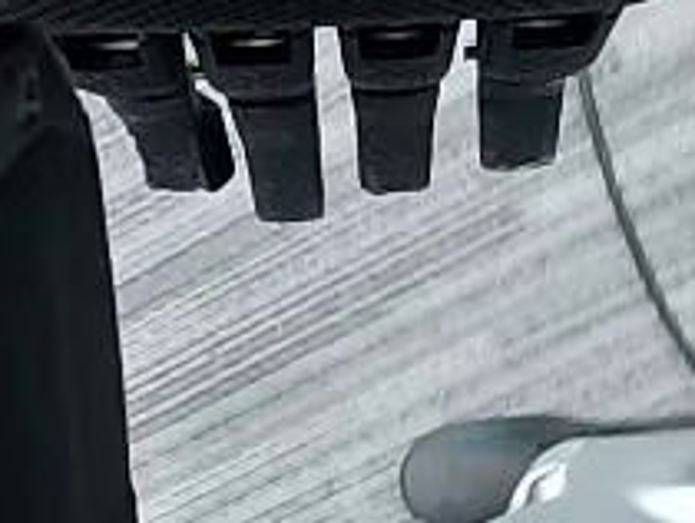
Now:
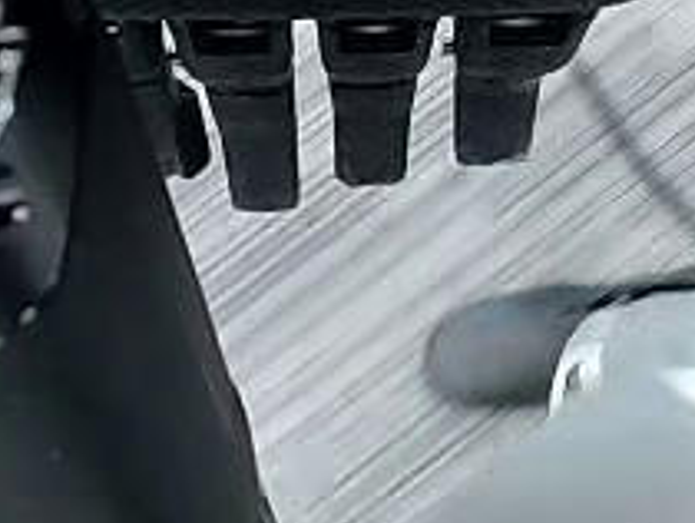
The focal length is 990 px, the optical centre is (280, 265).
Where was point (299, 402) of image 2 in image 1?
[278, 485]
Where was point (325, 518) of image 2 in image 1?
out of view
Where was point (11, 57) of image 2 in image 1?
on the gripper
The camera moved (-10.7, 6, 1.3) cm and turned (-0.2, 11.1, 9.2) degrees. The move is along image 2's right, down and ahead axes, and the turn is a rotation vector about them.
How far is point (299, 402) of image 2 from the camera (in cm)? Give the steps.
In image 1: (278, 485)
Lens distortion: small
With the camera's turn undone = (278, 485) rotated by (0.2, -11.1, -9.2) degrees = (121, 498)
Parallax in x = 121 - 299 = -178 px
Pixels from centre = 121 - 280 = -159 px
Depth = (focal length · move right - pixels from centre · move ahead) / parallax = (990 · (-10.7) - (-159) · 1.3) / (-178) = (-10593 - (-206.7)) / (-178) = -10386.3 / (-178) = 58.3 cm
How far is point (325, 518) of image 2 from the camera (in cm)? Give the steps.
In image 1: out of view, so can't triangulate
Estimated depth ≈ 59.1 cm
